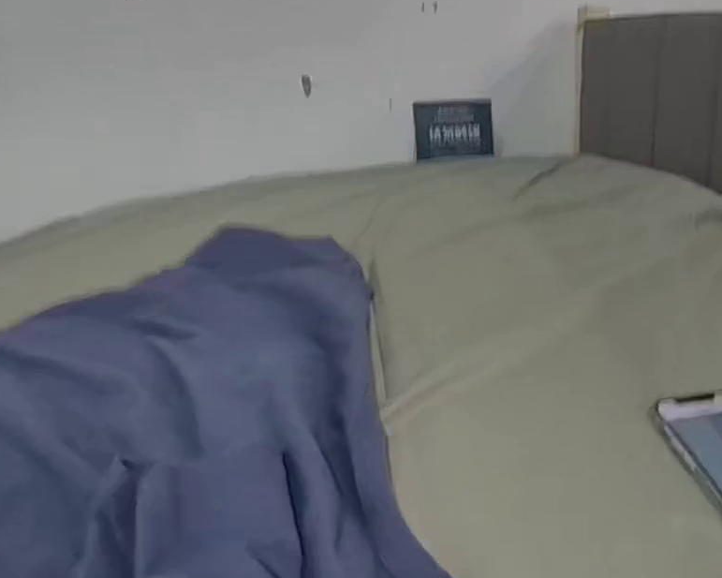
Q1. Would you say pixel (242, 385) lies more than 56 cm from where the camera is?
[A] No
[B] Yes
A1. [A] No

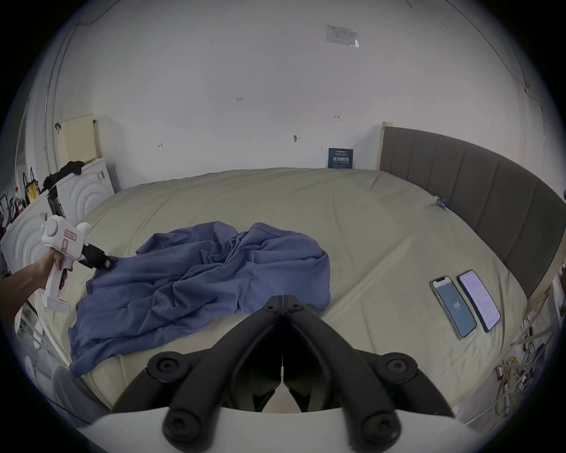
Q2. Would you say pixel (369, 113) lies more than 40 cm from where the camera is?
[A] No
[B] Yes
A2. [B] Yes

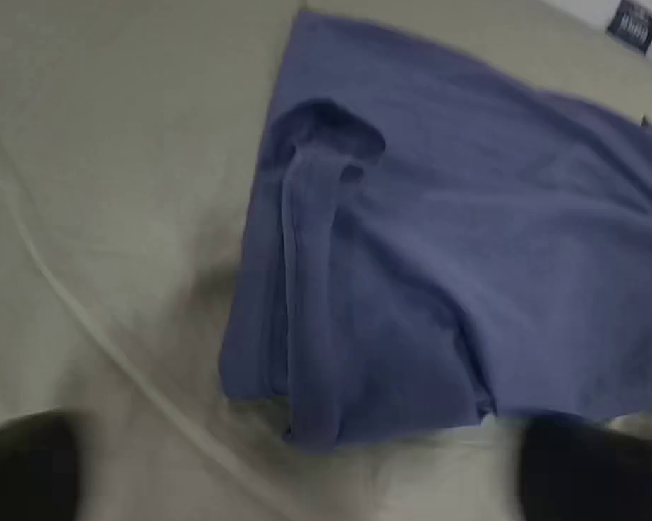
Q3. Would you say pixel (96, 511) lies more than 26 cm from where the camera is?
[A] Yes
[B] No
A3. [B] No

